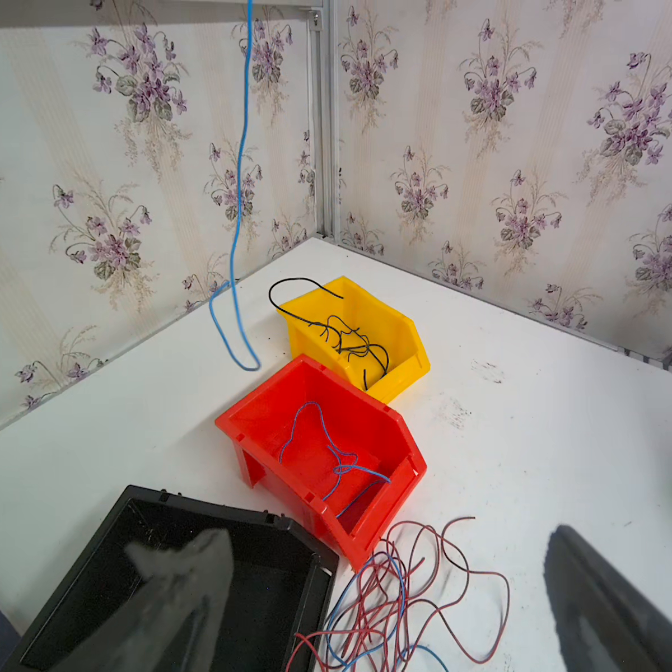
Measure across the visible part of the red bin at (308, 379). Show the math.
Physical span ≈ 18.4 cm
Edge pixels: (251, 392), (399, 508)
Span in the image = √((399 - 251)² + (508 - 392)²) = 188 px
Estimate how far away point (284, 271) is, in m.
0.71
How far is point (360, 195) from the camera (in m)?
0.82
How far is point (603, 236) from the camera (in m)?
0.64
